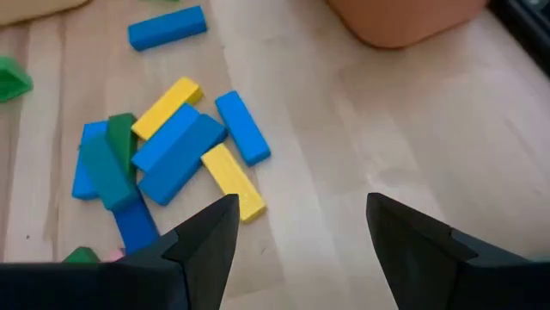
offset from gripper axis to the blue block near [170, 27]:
13.4 cm left; 8.3 cm up
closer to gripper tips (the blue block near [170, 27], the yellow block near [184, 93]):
yellow block
